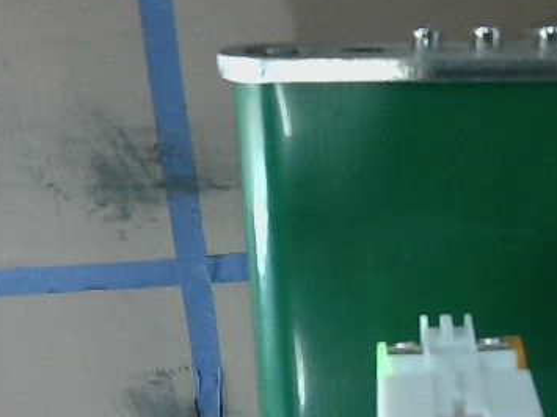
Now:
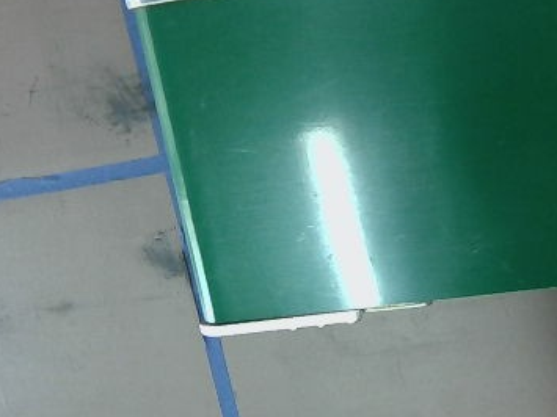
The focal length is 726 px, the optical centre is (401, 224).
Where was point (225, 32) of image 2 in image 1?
[416, 149]
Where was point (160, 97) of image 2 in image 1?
[266, 247]
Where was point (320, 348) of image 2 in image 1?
out of view
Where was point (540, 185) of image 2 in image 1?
out of view
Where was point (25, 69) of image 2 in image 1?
out of view
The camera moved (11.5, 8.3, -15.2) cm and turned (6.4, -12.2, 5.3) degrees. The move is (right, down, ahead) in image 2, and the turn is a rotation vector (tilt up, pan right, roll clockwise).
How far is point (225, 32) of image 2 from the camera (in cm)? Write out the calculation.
Match in image 1: (416, 149)
Lens distortion: small
Corrected for the turn = (416, 149) rotated by (-6.4, 12.2, -5.3) degrees = (570, 221)
Parallax in x = 570 − 225 = 345 px
Pixels from centre = 570 − 401 = 169 px
Depth = (focal length × move right − pixels from centre × move ahead) / parallax = (726 × 11.5 − 169 × (-15.2)) / 345 = (8349 − (-2568.8)) / 345 = 10917.8 / 345 = 31.6 cm
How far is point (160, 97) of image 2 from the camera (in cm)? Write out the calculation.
Match in image 1: (266, 247)
Lens distortion: small
Corrected for the turn = (266, 247) rotated by (-6.4, 12.2, -5.3) degrees = (428, 333)
Parallax in x = 428 − 160 = 268 px
Pixels from centre = 428 − 401 = 27 px
Depth = (focal length × move right − pixels from centre × move ahead) / parallax = (726 × 11.5 − 27 × (-15.2)) / 268 = (8349 − (-410.4)) / 268 = 8759.4 / 268 = 32.7 cm
